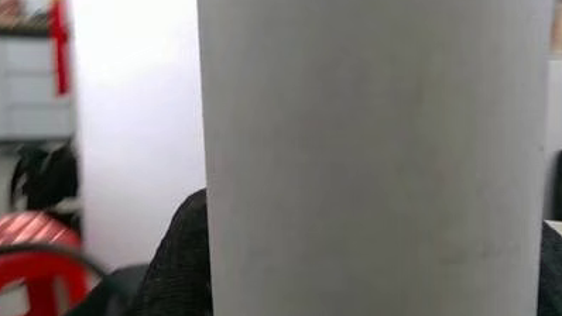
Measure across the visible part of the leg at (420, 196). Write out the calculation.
Real size ≈ 3.4 cm
Edges: (208, 196), (542, 196)
Size in the image = 542 - 208 = 334 px
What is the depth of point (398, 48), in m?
0.051
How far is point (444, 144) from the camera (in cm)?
5.2
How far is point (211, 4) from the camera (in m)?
0.058
